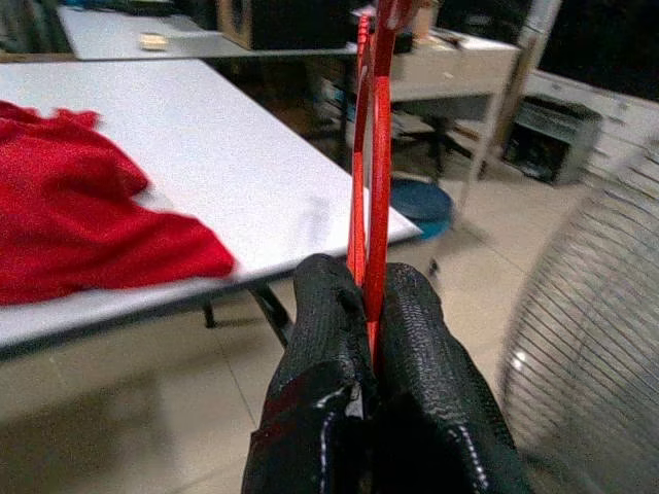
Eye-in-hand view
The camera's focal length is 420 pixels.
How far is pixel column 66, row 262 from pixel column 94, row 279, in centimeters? 1.8 cm
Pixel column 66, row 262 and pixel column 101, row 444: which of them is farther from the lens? pixel column 101, row 444
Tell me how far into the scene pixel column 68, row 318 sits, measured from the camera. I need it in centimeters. 25.0 cm
